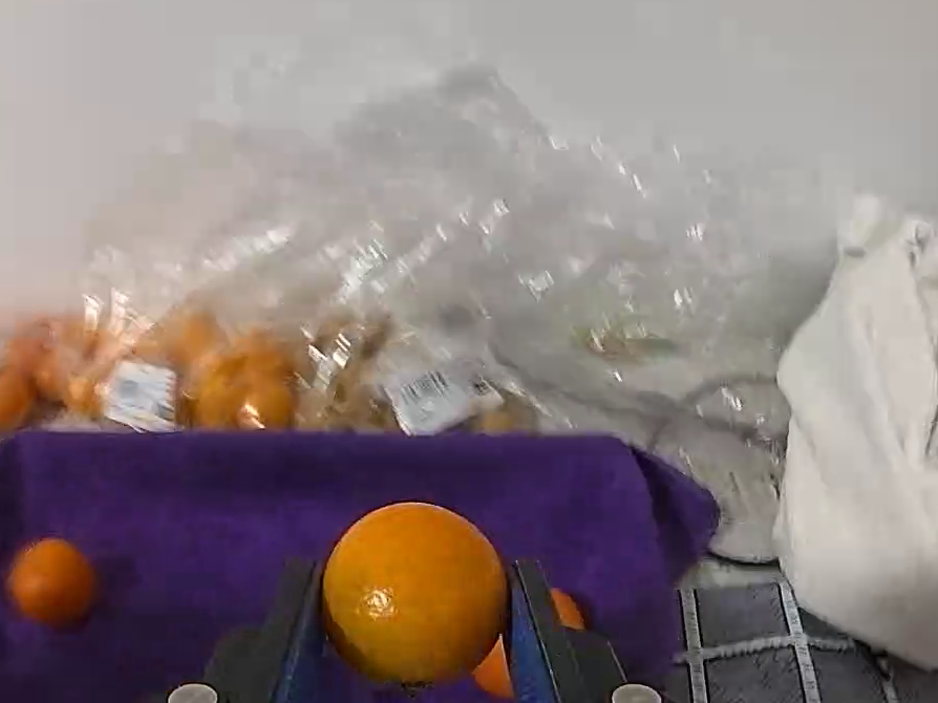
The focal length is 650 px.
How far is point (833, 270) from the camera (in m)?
0.35
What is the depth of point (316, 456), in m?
0.29
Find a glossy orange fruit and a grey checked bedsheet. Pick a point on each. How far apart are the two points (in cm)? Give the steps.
Glossy orange fruit: at (414, 582), depth ~ 10.6 cm
Grey checked bedsheet: at (747, 668), depth ~ 20.7 cm
Difference in the image plane ~ 14.3 cm
Depth difference = 20.7 - 10.6 = 10.1 cm
Total distance = sqrt(difference in the image plane**2 + depth difference**2) = sqrt(14.3**2 + 10.1**2) = 17.5 cm
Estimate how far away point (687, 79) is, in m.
0.33
